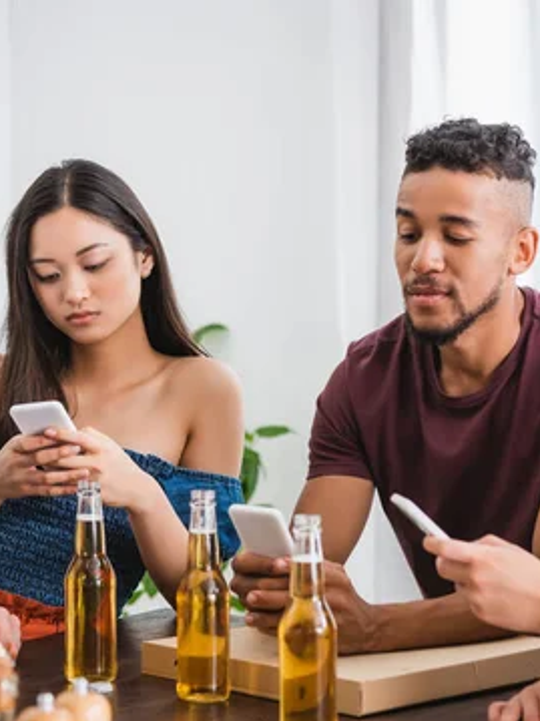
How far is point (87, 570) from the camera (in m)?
1.935
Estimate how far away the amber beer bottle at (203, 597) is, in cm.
184.7
